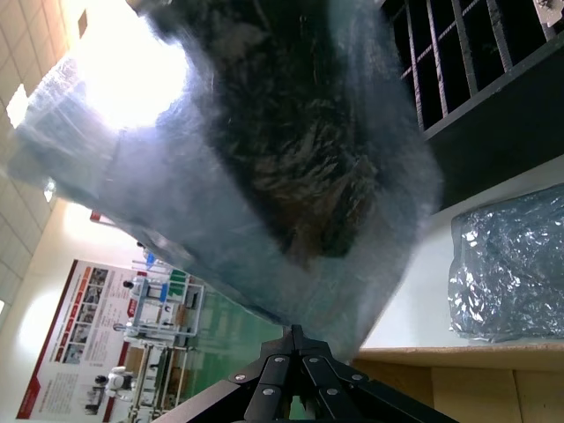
- is the spot at (532, 166) more distant from the lens than the spot at (30, 381)
- no
- is the spot at (92, 265) more distant from the lens than the spot at (429, 265)
- yes
- is the spot at (100, 330) more distant from the lens than the spot at (506, 188)
- yes
- The spot at (450, 190): more than 300 mm from the lens or not?
- yes
- Can you measure the spot at (532, 166) to the spot at (100, 330)?
- roughly 6858 mm
- how far between the spot at (30, 381) and the spot at (506, 188)
- roughly 7446 mm
